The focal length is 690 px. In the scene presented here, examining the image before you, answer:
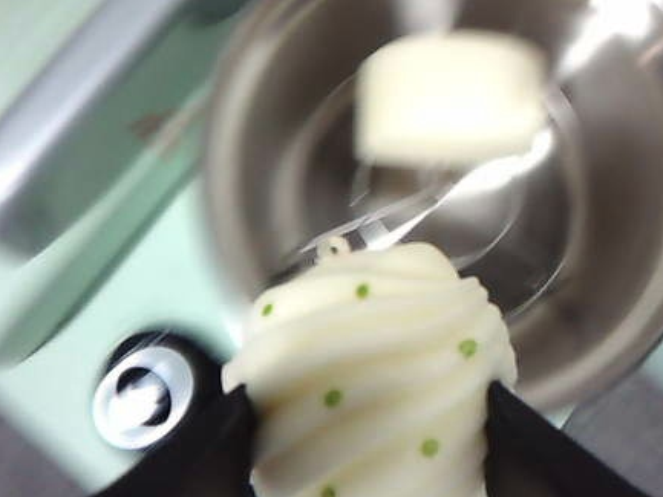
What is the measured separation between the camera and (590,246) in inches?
9.03

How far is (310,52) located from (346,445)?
15.0 centimetres

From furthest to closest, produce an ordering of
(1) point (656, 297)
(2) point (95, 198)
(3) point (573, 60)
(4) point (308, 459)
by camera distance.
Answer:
(2) point (95, 198), (3) point (573, 60), (1) point (656, 297), (4) point (308, 459)

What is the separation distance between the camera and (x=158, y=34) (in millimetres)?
230

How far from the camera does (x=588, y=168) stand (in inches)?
9.14

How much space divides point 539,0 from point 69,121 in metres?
0.154

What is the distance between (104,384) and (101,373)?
0.021 m

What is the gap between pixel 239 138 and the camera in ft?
0.719

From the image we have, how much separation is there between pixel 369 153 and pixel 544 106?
0.059 meters

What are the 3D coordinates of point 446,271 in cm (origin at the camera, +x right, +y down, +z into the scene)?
(2.1, 0.4, 12.6)

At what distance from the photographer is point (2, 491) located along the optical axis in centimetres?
33.7

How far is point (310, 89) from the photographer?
238 mm

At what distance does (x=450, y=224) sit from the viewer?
240 mm

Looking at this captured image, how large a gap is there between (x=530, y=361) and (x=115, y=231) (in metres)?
0.165

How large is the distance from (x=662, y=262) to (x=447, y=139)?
7.4 cm

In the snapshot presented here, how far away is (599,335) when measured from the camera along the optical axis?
19.9 cm

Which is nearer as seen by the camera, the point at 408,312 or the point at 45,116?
the point at 408,312

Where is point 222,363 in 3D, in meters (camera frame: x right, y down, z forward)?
(-0.044, 0.047, 0.283)

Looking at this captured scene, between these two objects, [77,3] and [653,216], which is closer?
[653,216]

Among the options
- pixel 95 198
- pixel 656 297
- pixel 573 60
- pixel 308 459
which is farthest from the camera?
pixel 95 198

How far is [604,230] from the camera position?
227mm

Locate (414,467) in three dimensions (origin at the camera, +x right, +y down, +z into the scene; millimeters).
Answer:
(13, 35, 110)

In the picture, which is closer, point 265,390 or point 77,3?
point 265,390
